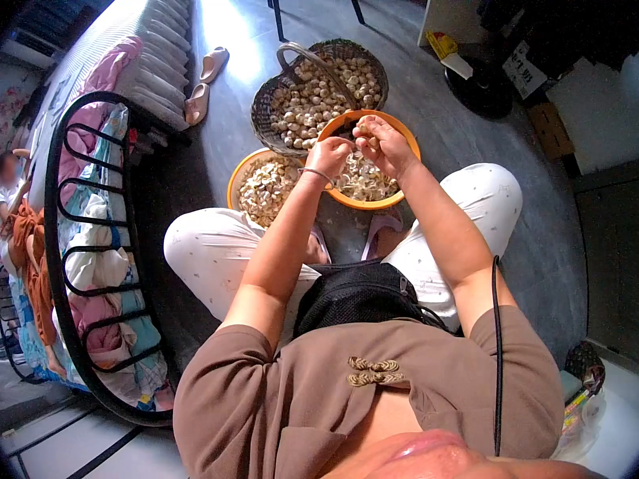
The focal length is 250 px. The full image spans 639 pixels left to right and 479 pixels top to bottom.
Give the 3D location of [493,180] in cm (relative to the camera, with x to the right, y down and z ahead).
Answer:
(30.3, -10.6, 34.2)

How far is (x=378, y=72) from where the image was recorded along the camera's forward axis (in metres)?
0.70

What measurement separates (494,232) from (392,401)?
0.33m

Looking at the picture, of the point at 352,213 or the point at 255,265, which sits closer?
the point at 255,265

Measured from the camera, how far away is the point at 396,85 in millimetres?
848

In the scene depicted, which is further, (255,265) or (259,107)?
(259,107)

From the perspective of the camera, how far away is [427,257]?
0.42 metres

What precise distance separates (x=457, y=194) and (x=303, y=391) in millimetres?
386

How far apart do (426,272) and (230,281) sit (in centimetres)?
35.5

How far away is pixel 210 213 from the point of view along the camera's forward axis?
0.44m

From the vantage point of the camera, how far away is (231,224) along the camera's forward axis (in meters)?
0.45

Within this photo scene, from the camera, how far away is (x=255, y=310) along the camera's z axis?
319 millimetres

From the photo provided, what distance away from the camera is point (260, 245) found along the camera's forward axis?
398 millimetres

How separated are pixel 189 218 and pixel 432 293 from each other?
46.8 cm

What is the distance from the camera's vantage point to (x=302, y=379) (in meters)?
0.21

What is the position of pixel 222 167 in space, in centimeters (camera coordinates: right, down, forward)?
(-40.3, -30.3, 93.8)

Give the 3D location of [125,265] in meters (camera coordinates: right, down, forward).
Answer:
(-0.449, 0.057, 0.436)

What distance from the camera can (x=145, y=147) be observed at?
781mm

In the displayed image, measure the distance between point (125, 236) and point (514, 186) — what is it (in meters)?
0.87

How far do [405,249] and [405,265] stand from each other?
36 mm

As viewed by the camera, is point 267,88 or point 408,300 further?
point 267,88
